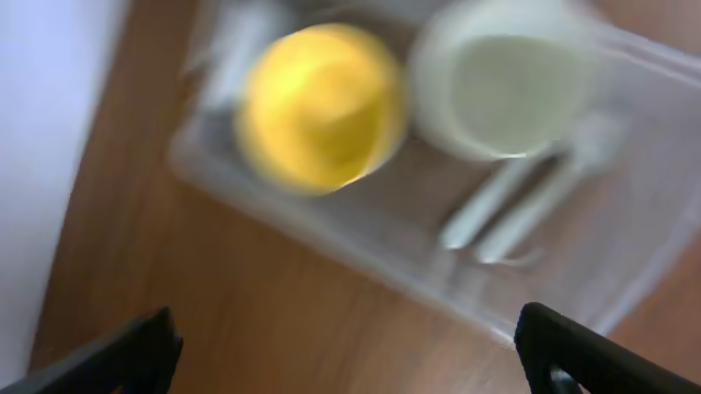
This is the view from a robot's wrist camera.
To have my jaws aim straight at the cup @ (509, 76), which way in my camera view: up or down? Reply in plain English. Up.
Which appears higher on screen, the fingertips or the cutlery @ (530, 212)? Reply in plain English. In the image, the cutlery @ (530, 212) appears higher than the fingertips.
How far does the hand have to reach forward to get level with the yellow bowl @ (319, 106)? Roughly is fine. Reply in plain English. 249 mm from the fingertips.
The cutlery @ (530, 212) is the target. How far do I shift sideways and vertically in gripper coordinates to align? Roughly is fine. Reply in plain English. Move the gripper 153 mm to the right and 72 mm down.
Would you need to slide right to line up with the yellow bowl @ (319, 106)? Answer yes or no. No.
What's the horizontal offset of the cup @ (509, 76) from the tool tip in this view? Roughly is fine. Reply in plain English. Looks like 126 mm to the right.
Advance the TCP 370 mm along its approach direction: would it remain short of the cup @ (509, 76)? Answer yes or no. No.
